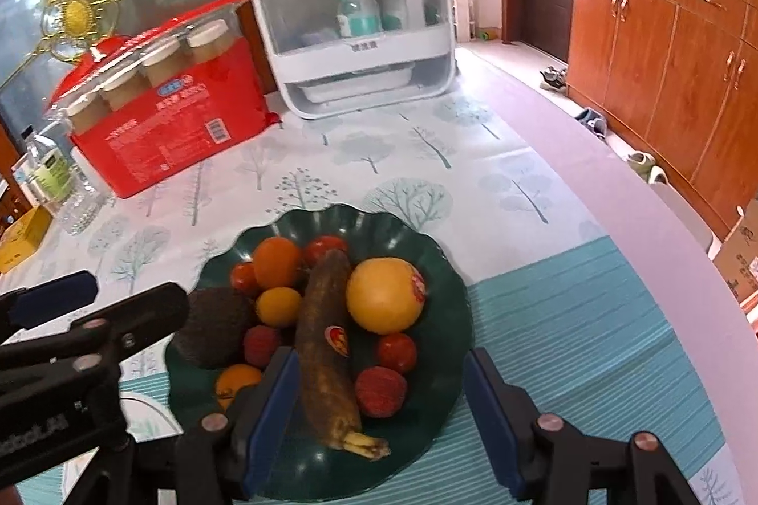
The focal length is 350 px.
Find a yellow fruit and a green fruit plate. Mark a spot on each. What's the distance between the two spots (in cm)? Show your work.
Yellow fruit: at (384, 296), depth: about 22.4 cm
Green fruit plate: at (308, 471), depth: about 18.7 cm
Gap in the image plane: about 11.9 cm
Depth gap = 22.4 - 18.7 = 3.7 cm
Distance = sqrt(gap in the image plane^2 + depth gap^2) = sqrt(11.9^2 + 3.7^2) = 12.5 cm
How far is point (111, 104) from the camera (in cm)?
32.8
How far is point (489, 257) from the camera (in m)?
0.287
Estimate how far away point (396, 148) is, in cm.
39.8
